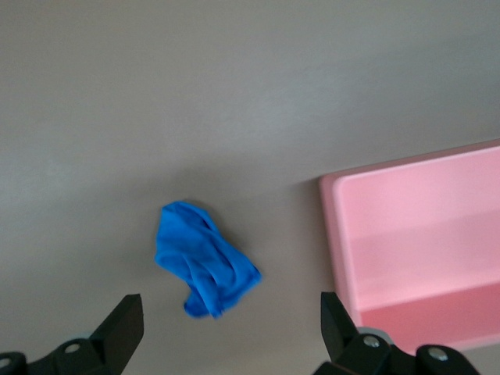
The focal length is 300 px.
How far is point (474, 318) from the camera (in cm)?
40.8
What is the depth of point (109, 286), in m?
0.44
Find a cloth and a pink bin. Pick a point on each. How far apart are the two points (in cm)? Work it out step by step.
Cloth: pixel (193, 250), depth ≈ 41.3 cm
Pink bin: pixel (414, 222), depth ≈ 43.8 cm
Difference in the image plane ≈ 31.9 cm
Depth difference = 43.8 - 41.3 = 2.5 cm
Distance = √(difference in the image plane² + depth difference²) = √(31.9² + 2.5²) = 32.0 cm
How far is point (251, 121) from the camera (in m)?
0.41
